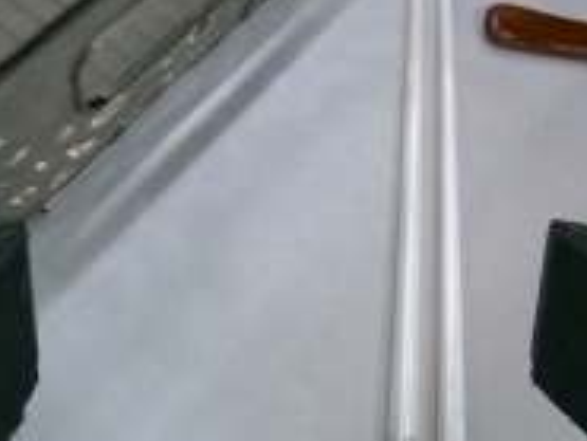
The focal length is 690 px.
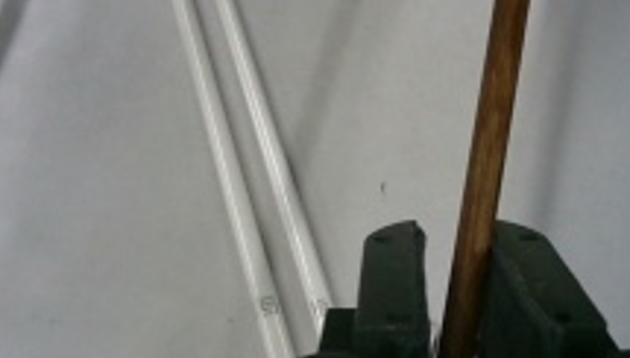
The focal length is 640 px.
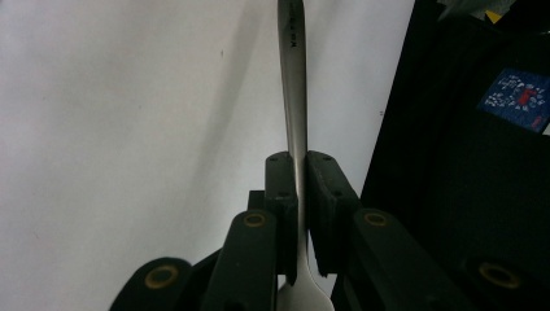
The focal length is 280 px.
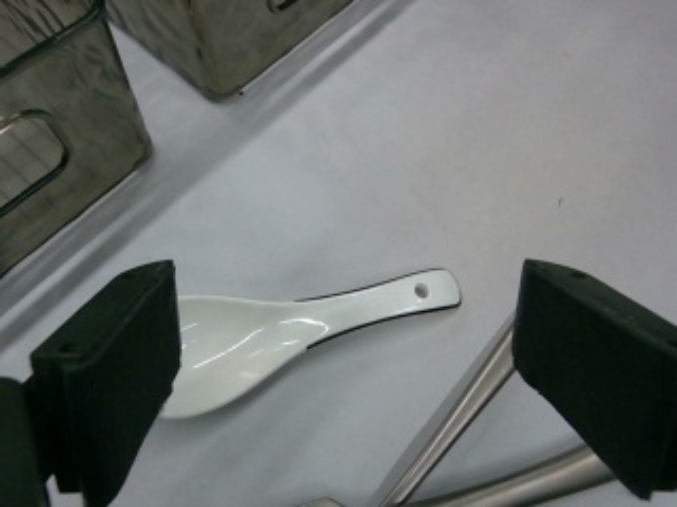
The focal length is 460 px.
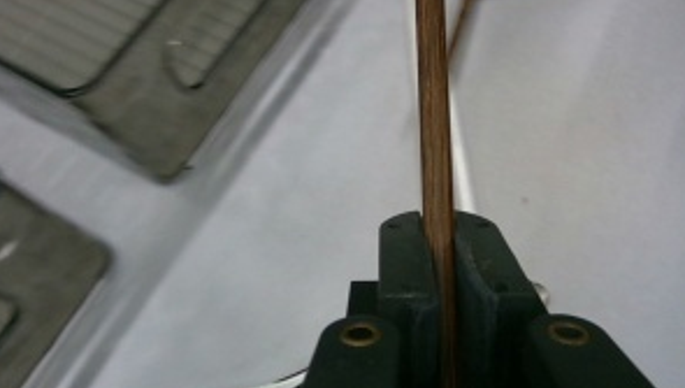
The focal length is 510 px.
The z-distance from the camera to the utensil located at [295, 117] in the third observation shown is 9.3 cm.
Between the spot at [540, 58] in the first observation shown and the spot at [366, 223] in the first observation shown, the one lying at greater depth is the spot at [540, 58] in the first observation shown.
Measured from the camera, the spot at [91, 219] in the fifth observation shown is 24.2 cm away.
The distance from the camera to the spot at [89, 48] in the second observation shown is 21.2 cm.
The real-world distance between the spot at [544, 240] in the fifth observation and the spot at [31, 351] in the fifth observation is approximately 21.8 cm.
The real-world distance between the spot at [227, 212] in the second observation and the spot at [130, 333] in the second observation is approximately 4.4 cm.
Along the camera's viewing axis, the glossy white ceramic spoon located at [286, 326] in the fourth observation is 17.0 cm out.
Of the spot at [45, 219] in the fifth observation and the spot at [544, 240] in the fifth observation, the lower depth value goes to the spot at [45, 219] in the fifth observation.
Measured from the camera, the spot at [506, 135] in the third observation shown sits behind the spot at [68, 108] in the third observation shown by 5.0 cm.
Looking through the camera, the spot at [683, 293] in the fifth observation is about 20.3 cm away.
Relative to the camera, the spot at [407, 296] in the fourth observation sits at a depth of 17.9 cm.
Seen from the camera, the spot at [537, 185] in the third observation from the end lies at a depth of 19.2 cm.
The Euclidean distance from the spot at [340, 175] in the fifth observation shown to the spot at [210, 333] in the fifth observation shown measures 9.0 cm.
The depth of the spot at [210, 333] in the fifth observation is 21.7 cm.
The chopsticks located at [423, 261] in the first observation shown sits 22.4 cm from the camera.
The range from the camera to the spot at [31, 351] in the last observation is 20.9 cm.
